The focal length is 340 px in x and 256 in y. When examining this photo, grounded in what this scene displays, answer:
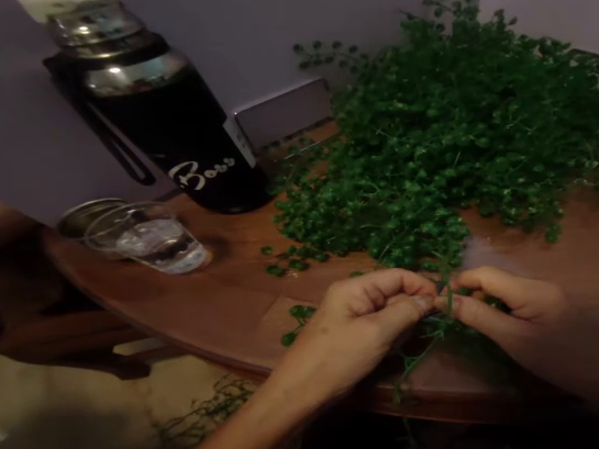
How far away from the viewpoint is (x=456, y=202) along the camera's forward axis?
0.339 m

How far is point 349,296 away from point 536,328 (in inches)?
4.17

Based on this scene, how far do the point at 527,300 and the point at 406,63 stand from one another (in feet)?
1.221

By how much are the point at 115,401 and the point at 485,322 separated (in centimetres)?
135.4

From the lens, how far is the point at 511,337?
0.161m

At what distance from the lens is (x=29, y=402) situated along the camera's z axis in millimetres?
1247

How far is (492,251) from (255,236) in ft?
0.835

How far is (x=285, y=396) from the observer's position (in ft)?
0.571

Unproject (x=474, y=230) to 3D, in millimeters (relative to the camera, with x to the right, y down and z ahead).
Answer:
(180, 7, 328)

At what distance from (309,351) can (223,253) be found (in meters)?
0.233

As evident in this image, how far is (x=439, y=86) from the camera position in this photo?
1.084 ft

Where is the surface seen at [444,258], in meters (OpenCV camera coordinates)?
(0.121, 0.038, 0.271)

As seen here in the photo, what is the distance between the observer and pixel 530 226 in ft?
1.015

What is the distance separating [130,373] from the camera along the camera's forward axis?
1.201 meters

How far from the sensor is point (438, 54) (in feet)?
1.243

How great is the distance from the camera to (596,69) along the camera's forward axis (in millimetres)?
346

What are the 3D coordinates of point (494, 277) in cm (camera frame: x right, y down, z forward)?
(11.4, 4.1, 18.0)
